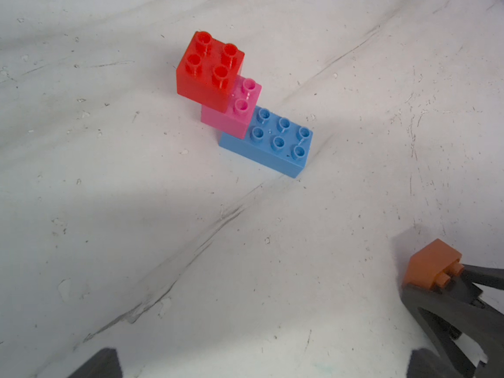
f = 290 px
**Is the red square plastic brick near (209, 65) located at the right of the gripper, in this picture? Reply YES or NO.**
NO

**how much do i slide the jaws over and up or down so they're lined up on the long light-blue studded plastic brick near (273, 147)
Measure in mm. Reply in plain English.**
Needs 4mm right and 25mm up to point at the long light-blue studded plastic brick near (273, 147).

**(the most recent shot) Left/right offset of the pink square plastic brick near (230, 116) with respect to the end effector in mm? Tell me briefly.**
About 23mm left, I think.

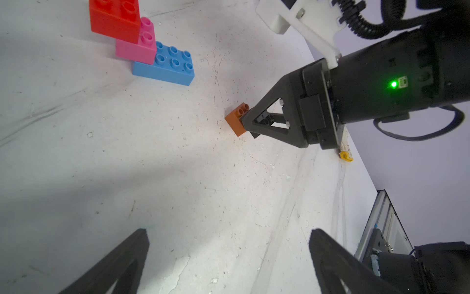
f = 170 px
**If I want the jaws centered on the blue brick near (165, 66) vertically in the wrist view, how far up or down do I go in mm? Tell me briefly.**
A correction of 79mm up.

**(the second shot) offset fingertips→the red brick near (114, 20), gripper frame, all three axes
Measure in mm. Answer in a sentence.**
You'd move 86mm left, 110mm up and 86mm forward.

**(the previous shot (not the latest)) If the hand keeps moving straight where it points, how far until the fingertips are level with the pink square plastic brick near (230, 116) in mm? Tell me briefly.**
Around 126mm forward.

